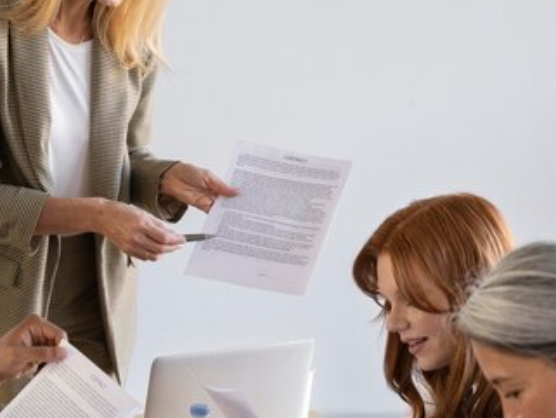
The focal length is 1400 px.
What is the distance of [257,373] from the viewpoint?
7.97 feet

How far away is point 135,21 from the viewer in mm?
2739

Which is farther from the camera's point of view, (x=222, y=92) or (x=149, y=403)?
(x=222, y=92)

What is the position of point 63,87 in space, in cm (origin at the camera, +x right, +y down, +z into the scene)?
(-42, -24, 273)

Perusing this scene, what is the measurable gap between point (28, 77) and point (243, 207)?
1.58 ft

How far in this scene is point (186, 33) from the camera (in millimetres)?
4576

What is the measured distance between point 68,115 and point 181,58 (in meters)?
1.88

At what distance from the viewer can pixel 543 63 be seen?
493 centimetres

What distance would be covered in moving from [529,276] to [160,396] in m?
0.85

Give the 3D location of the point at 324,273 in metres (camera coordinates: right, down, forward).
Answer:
(0.16, 0.22, 4.88)

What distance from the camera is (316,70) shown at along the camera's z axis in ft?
15.6

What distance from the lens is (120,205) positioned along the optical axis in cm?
255

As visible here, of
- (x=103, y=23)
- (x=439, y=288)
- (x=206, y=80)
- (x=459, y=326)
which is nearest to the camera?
(x=459, y=326)

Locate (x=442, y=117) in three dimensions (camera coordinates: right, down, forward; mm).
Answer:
(568, -318, 4889)

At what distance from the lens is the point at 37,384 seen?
2108mm

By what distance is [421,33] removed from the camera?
482 cm

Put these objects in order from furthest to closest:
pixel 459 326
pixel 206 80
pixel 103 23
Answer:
pixel 206 80
pixel 103 23
pixel 459 326

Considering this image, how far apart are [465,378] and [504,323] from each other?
0.57 m

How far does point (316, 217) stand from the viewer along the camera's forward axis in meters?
2.55

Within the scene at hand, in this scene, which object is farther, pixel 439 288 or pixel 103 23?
pixel 103 23

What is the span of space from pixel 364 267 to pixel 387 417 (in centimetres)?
274

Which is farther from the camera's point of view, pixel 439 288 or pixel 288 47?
pixel 288 47

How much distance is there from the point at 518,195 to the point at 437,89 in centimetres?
48
